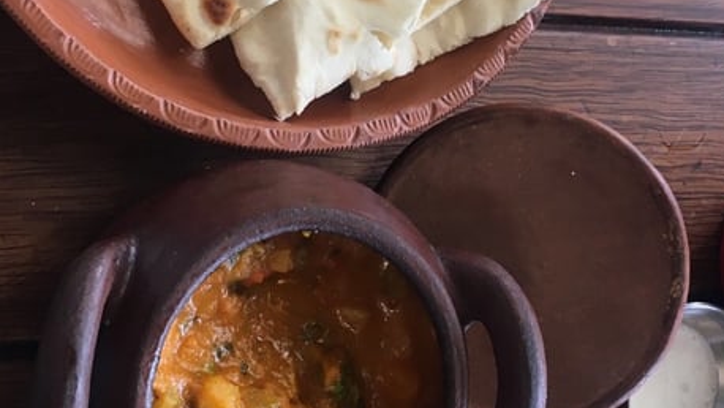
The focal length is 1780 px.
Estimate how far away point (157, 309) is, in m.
0.500
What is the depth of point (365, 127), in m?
0.559
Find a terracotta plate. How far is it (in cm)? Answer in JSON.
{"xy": [557, 242], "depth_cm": 62.9}
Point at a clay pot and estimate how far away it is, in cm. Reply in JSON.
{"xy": [131, 337], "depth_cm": 50.2}
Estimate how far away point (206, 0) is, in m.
0.545
